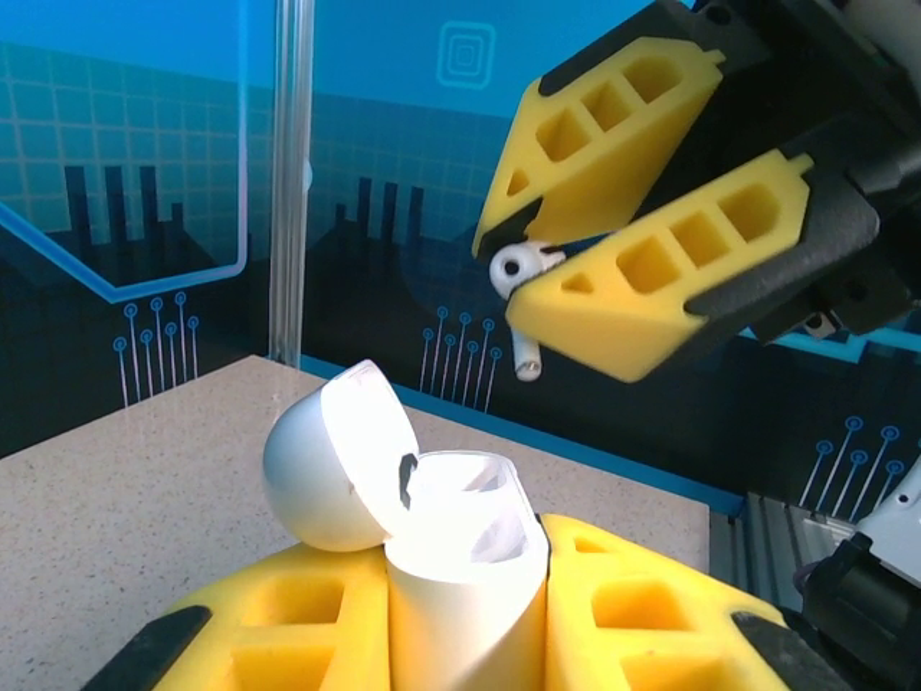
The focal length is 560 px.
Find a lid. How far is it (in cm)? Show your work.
Location: (340, 452)
Endpoints: (302, 401), (387, 537)
Span in the image = sqrt((387 - 302)^2 + (537 - 401)^2) = 160 px
True span ≈ 2.1 cm
Depth = focal length * true span / span in the image = 560 * 2.1 / 160 = 7.3 cm
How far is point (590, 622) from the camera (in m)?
0.063
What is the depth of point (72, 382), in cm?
63.3
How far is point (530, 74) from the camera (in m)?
0.684
